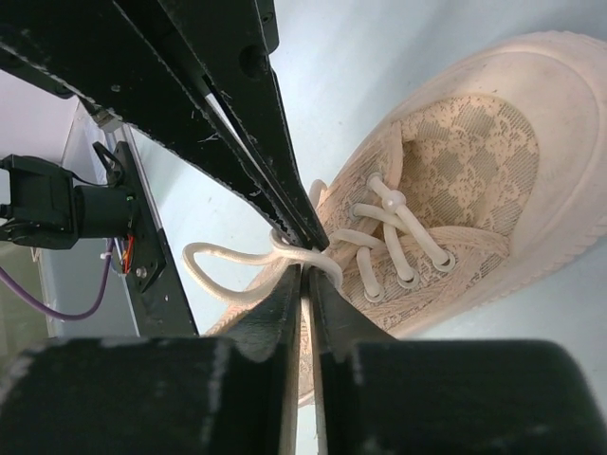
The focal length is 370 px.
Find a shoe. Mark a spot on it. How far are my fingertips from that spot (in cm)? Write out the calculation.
Where the fingertips would meet: pixel (304, 271), depth ≈ 14.9 cm
Shoe: pixel (472, 191), depth ≈ 15.1 cm
Ahead = object depth - fingertip depth = 15.1 - 14.9 = 0.2 cm
Right of the fingertips ≈ 6.9 cm
Down from the fingertips ≈ -3.2 cm
Straight-line distance = sqrt(ahead^2 + right^2 + down^2) = sqrt(0.2^2 + 6.9^2 + (-3.2)^2) = 7.6 cm
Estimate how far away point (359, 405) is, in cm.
3.4
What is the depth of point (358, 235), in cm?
16.0
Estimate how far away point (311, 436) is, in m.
0.26
